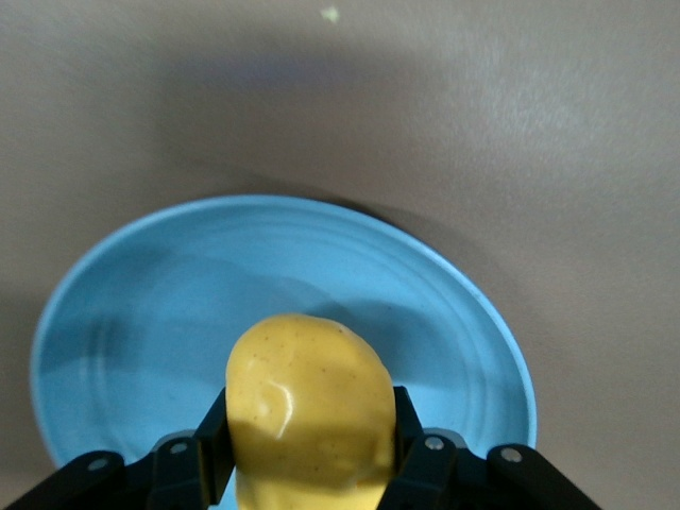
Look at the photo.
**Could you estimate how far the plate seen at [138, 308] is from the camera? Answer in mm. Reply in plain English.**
Roughly 169 mm.

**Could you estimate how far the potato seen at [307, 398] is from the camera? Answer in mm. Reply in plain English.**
Roughly 129 mm.

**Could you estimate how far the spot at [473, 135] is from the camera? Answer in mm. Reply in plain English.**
Roughly 143 mm.

